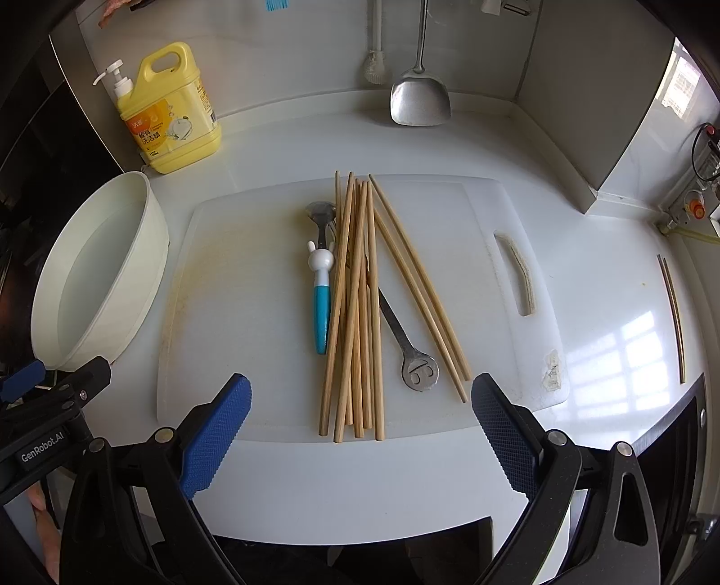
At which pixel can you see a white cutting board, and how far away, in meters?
(234, 315), 0.234 meters

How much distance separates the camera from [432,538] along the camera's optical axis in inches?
6.29

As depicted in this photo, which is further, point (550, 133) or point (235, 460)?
point (550, 133)

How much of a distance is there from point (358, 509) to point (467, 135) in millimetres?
495

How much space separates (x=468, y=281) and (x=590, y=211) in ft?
0.894

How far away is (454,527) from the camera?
16.3 centimetres

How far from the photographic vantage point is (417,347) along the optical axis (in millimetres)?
218

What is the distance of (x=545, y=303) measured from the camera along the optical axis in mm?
234

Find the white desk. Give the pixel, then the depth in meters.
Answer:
(360, 485), 0.181 meters

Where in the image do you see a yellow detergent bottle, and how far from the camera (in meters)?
(173, 117), 0.261 meters

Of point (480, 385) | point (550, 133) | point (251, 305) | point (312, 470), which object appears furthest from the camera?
point (550, 133)

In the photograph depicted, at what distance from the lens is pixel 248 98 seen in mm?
339

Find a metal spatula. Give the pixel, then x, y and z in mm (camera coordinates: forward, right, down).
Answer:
(420, 101), at (319, 87, -303)

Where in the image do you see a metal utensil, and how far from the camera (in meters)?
[407,346], 0.217 meters

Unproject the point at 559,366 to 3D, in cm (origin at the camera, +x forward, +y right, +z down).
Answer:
(20.9, 18.6, 5.6)

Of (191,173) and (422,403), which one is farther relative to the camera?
(191,173)

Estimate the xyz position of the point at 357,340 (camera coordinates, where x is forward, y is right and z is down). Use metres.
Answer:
(0.208, -0.003, 0.025)

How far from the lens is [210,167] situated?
1.129 ft

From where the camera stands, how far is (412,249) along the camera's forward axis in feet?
0.813

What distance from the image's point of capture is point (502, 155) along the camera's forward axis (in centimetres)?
33.6

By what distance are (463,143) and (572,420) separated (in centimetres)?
39.0

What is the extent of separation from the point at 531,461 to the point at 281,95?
527mm
